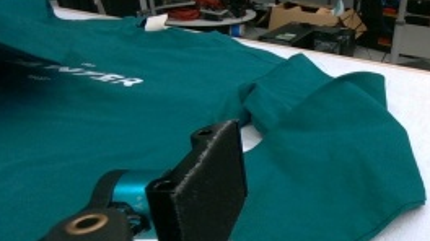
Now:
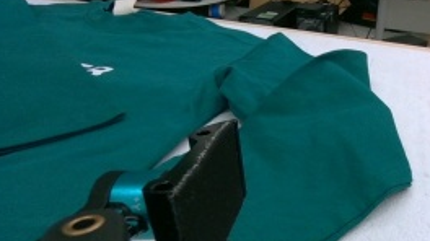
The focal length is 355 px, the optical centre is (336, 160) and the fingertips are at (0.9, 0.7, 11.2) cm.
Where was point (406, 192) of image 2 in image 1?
[419, 211]
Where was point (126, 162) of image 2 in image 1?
[152, 167]
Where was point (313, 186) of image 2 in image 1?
[330, 199]
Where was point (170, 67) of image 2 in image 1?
[196, 81]
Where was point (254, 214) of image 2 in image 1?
[273, 223]
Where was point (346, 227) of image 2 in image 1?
[360, 240]
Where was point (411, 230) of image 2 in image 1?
out of view
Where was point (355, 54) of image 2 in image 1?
[374, 76]
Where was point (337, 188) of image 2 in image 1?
[354, 202]
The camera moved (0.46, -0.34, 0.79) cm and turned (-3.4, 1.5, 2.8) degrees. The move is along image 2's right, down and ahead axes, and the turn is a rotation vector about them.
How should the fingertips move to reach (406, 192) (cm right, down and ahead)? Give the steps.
In image 1: (419, 211)
Lens distortion: small
Without the rotation = (419, 211) rotated by (3.4, -1.5, -2.8) degrees = (411, 186)
Parallax in y = 186 - 192 = -6 px, too small to triangulate
Estimated depth ≈ 19.8 cm
Right of the camera = (x - centre x) × depth / focal length = (406 - 336) × 19.8 / 355 = 3.9 cm
Down from the camera = (y - centre y) × depth / focal length = (192 - 160) × 19.8 / 355 = 1.8 cm
Offset = (right, down, depth) - fingertips = (3.9, 1.8, 19.8) - (0.9, 0.7, 11.2) = (3.0, 1.1, 8.6) cm
Between the fingers? no
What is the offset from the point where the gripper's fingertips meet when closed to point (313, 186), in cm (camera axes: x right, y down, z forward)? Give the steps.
In image 1: (330, 199)
Lens distortion: small
Without the rotation = (330, 199) rotated by (3.4, -1.5, -2.8) degrees = (322, 178)
Parallax in x = 322 - 313 = 9 px, too small to triangulate
Estimated depth ≈ 19.0 cm
Right of the camera = (x - centre x) × depth / focal length = (313 - 336) × 19.0 / 355 = -1.2 cm
Down from the camera = (y - centre y) × depth / focal length = (186 - 160) × 19.0 / 355 = 1.4 cm
Offset = (right, down, depth) - fingertips = (-1.2, 1.4, 19.0) - (0.9, 0.7, 11.2) = (-2.1, 0.7, 7.8) cm
Between the fingers? no
